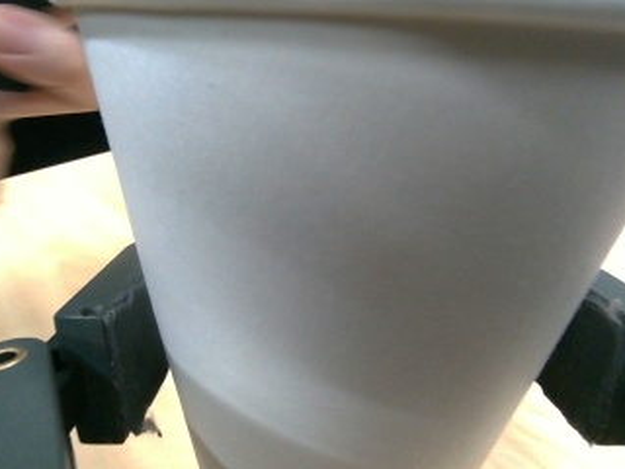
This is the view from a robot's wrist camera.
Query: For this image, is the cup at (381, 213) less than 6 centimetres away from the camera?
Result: yes
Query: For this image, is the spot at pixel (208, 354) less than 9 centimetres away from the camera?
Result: yes
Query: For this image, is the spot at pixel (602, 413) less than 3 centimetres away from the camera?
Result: no
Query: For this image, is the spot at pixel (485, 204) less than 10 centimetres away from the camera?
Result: yes
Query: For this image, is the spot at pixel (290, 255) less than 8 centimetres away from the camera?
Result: yes
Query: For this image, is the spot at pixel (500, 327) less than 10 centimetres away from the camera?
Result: yes
